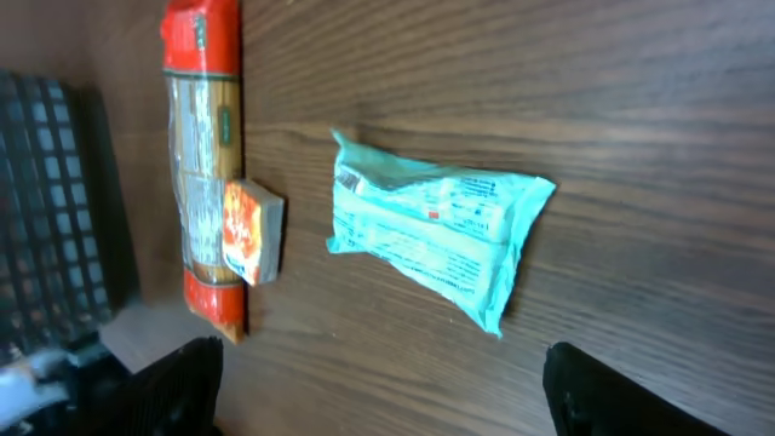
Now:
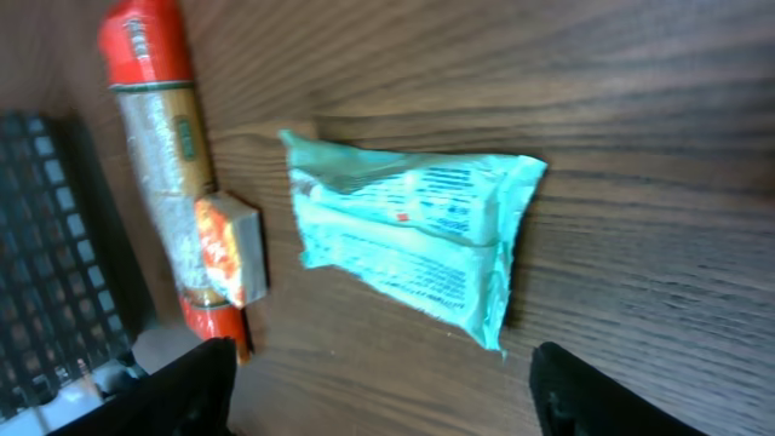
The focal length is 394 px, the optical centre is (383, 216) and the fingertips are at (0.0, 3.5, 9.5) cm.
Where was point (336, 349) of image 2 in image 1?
[337, 331]
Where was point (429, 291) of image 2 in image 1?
[447, 277]
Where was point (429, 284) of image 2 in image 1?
[448, 271]
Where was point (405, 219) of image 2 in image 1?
[436, 216]
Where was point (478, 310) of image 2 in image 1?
[486, 297]
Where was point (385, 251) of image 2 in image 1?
[413, 241]
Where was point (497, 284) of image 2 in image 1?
[504, 276]
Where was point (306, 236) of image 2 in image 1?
[339, 224]
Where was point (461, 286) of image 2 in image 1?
[475, 275]
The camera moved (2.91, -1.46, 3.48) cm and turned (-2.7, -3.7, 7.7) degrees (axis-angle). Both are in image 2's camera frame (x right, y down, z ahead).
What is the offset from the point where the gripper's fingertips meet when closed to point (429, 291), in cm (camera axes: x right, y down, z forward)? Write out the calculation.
Same point in image 1: (447, 277)
Lens distortion: small
With the camera's turn undone = (447, 277) rotated by (2.7, 3.7, -7.7) degrees = (479, 248)
Disparity in x = 479 - 429 = 50 px
Pixels from centre = 479 - 383 = 96 px
Depth = (focal length × move right - pixels from centre × move ahead) / disparity = (394 × 2.91 - 96 × 3.48) / 50 = (1146.54 - 334.08) / 50 = 812.46 / 50 = 16.2 cm
Right of the camera = (x - centre x) × depth / focal length = (429 - 383) × 16.2 / 394 = 1.9 cm
Down from the camera = (y - centre y) × depth / focal length = (291 - 216) × 16.2 / 394 = 3.1 cm
Offset = (right, down, depth) - fingertips = (1.9, 3.1, 16.2) - (0.0, 3.5, 9.5) = (1.9, -0.4, 6.7) cm
Between the fingers? no
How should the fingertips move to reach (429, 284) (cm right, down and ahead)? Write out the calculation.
Same point in image 1: (448, 271)
Lens distortion: small
With the camera's turn undone = (448, 271) rotated by (2.7, 3.7, -7.7) degrees = (480, 242)
Disparity in x = 480 - 429 = 51 px
Pixels from centre = 480 - 383 = 97 px
Depth = (focal length × move right - pixels from centre × move ahead) / disparity = (394 × 2.91 - 97 × 3.48) / 51 = (1146.54 - 337.56) / 51 = 808.98 / 51 = 15.9 cm
Right of the camera = (x - centre x) × depth / focal length = (429 - 383) × 15.9 / 394 = 1.9 cm
Down from the camera = (y - centre y) × depth / focal length = (284 - 216) × 15.9 / 394 = 2.7 cm
Offset = (right, down, depth) - fingertips = (1.9, 2.7, 15.9) - (0.0, 3.5, 9.5) = (1.9, -0.8, 6.4) cm
Between the fingers? no
